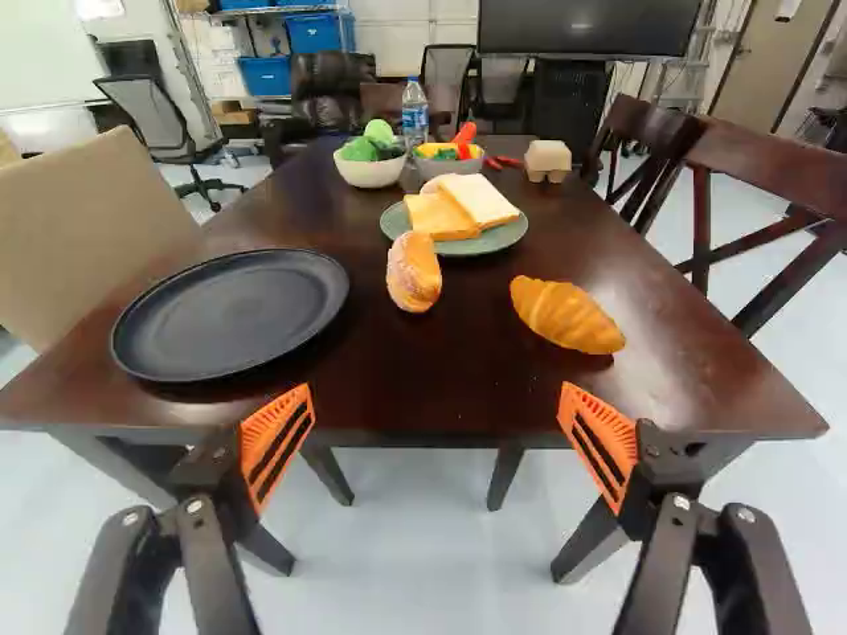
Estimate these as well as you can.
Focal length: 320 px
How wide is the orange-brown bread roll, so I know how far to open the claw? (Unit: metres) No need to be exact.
0.06
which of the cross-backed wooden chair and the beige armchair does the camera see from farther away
beige armchair
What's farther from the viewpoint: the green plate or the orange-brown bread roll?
green plate
